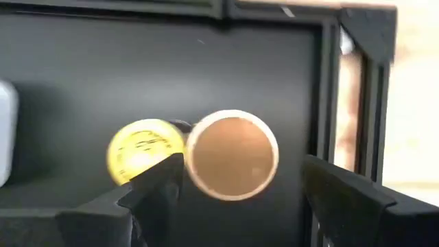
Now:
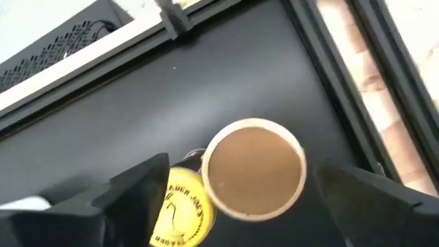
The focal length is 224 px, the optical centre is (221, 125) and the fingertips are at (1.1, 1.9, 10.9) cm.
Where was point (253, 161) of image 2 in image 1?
[236, 147]
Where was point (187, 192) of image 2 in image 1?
[169, 146]
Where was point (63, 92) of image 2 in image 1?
[82, 3]
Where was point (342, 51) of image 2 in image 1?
[339, 104]
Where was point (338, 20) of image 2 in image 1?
[348, 79]
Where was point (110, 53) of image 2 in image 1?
out of view
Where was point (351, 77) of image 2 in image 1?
[335, 128]
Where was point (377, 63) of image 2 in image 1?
[358, 130]
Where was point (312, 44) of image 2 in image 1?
[320, 86]
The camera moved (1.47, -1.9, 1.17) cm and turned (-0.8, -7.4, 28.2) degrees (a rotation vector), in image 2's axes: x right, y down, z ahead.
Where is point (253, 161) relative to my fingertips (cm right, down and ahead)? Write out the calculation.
In image 1: (236, 147)
Lens distortion: small
Corrected for the turn = (236, 147) rotated by (0.8, 7.4, -28.2) degrees = (272, 127)
Shift in y = 127 - 161 = -34 px
Pixels from centre = 127 - 125 = 2 px
Depth = (focal length * move down - pixels from centre * move ahead) / shift = (224 * (-1.9) - 2 * 1.17) / (-34) = (-425.6 - 2.34) / (-34) = -427.94 / (-34) = 12.6 cm
Right of the camera = (x - centre x) * depth / focal length = (253 - 221) * 12.6 / 224 = 1.8 cm
Down from the camera = (y - centre y) * depth / focal length = (161 - 125) * 12.6 / 224 = 2.0 cm
Offset = (right, down, depth) - fingertips = (1.8, 2.0, 12.6) - (1.1, 1.9, 10.9) = (0.7, 0.1, 1.7) cm
Between the fingers? no
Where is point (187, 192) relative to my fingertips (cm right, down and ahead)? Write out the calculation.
In image 1: (169, 146)
Lens distortion: small
Corrected for the turn = (169, 146) rotated by (0.8, 7.4, -28.2) degrees = (213, 157)
Shift in y = 157 - 192 = -35 px
Pixels from centre = 157 - 125 = 32 px
Depth = (focal length * move down - pixels from centre * move ahead) / shift = (224 * (-1.9) - 32 * 1.17) / (-35) = (-425.6 - 37.44) / (-35) = -463.04 / (-35) = 13.2 cm
Right of the camera = (x - centre x) * depth / focal length = (187 - 221) * 13.2 / 224 = -2.0 cm
Down from the camera = (y - centre y) * depth / focal length = (192 - 125) * 13.2 / 224 = 3.9 cm
Offset = (right, down, depth) - fingertips = (-2.0, 3.9, 13.2) - (1.1, 1.9, 10.9) = (-3.1, 2.0, 2.3) cm
Between the fingers? no
